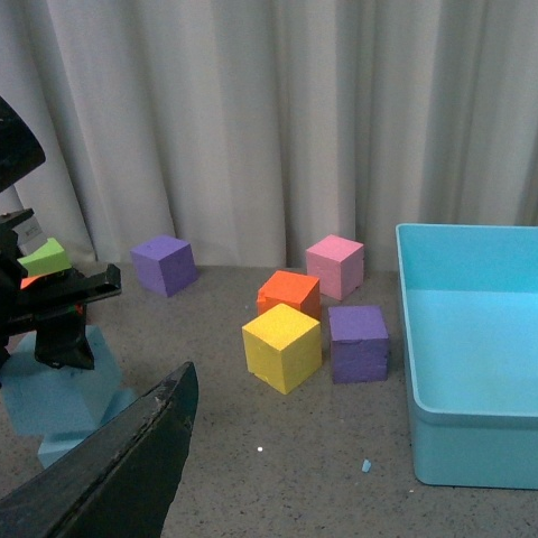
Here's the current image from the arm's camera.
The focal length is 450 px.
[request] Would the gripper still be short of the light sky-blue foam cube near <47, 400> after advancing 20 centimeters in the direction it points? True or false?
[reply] false
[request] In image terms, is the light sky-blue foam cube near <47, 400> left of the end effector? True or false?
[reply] true
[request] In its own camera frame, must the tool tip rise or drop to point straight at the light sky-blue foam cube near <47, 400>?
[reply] down
